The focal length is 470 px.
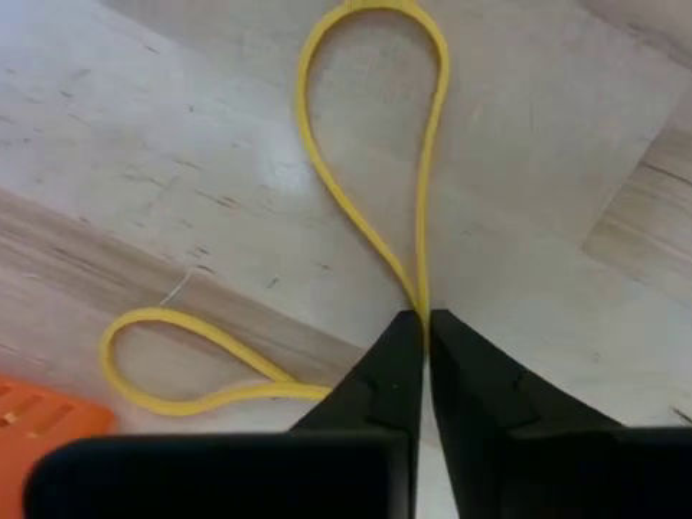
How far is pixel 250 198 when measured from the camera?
0.100m

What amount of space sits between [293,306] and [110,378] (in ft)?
0.164

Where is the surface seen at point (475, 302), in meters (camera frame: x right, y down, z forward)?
(0.029, 0.010, 0.104)

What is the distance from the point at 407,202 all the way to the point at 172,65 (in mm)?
52

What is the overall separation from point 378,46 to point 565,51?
0.035 m

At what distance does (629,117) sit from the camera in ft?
0.286

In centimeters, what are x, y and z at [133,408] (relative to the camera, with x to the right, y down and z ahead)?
(-5.3, 3.7, 12.2)

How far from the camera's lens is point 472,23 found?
84mm

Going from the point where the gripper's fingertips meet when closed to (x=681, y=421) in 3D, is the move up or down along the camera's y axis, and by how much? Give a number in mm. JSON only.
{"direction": "down", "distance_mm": 23}

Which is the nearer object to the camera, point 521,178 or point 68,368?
point 521,178

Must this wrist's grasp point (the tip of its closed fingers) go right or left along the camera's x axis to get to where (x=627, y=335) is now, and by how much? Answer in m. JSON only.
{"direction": "right", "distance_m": 0.046}

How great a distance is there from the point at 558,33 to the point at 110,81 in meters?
0.086

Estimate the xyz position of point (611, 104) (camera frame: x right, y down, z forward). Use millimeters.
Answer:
(52, -30, 87)

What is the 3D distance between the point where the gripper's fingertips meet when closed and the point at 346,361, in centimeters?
2.1

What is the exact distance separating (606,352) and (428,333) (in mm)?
44

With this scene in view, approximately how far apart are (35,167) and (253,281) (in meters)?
0.050

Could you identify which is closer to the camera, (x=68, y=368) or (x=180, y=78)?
(x=180, y=78)

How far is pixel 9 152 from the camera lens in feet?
0.331

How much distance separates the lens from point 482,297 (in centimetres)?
10.3

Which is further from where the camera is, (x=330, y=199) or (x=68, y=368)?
(x=68, y=368)

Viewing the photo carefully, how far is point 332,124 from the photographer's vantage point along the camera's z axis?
93mm

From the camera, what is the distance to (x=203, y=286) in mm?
108

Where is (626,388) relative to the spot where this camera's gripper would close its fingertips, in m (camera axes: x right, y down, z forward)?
(0.048, 0.013, 0.001)

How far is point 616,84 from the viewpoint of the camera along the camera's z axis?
85mm

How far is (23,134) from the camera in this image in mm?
99
